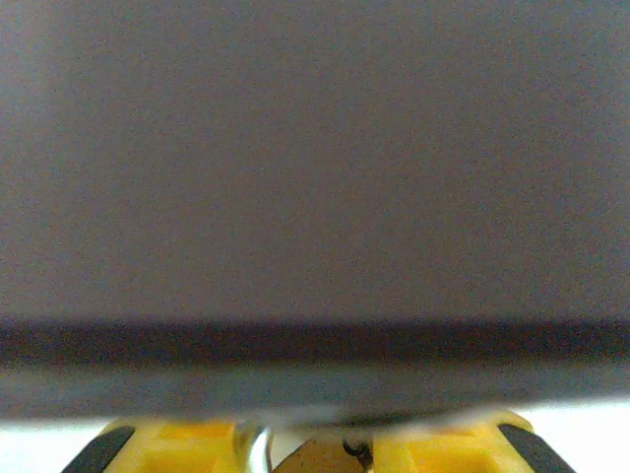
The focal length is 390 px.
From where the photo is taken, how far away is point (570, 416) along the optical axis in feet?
0.349

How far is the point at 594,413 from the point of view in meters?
0.107

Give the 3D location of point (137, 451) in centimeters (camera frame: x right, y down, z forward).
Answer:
(-2.6, 3.2, 5.7)

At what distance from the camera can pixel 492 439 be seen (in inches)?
2.31

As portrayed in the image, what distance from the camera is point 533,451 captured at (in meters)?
0.057

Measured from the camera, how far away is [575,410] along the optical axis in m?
0.106

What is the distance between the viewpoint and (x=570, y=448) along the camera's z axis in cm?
10.7

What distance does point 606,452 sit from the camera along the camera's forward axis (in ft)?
0.355

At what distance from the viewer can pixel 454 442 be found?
0.059 m

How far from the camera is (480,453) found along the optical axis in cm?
5.6
